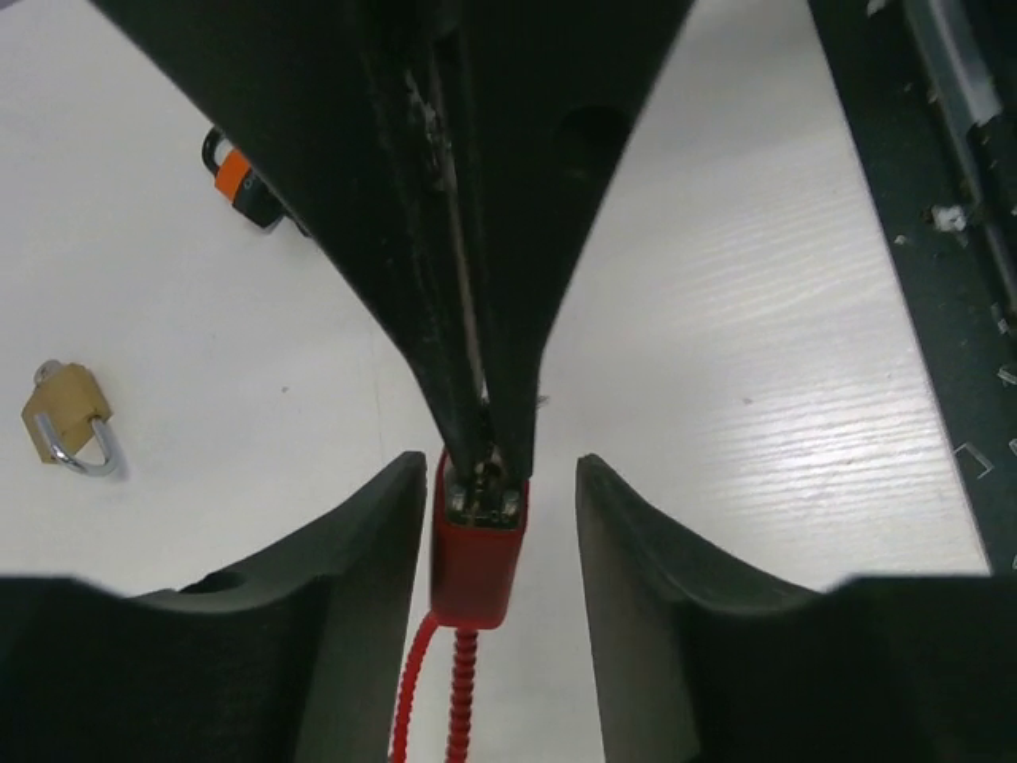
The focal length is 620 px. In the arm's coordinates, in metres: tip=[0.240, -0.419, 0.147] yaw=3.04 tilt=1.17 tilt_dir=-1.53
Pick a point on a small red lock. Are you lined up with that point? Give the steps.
Small red lock: pixel (475, 541)
Where the gripper would land if lowered vertically: (596, 508)
Offset right in the picture ≈ 0.008 m (as if seen from straight overhead; perspective puts the point's pixel left of the landing spot)
Offset up in the picture ≈ -0.019 m
Picture right, in the arm's axes = (cos(yaw), sin(yaw)) = (cos(3.04), sin(3.04)) = (-0.995, 0.101)
Picture up, in the arm's axes = (-sin(yaw), cos(yaw)) = (-0.101, -0.995)
Move = offset right · picture right + offset up · picture up = 0.008 · (-0.995, 0.101) + (-0.019) · (-0.101, -0.995) = (-0.006, 0.020) m
Target = tip + move = (0.240, -0.419) + (-0.006, 0.020) = (0.234, -0.399) m
Length of the move = √((-0.006)² + 0.020²) = 0.021 m
Lined up (within 0.02 m)? 0.021 ≥ 0.02, so no
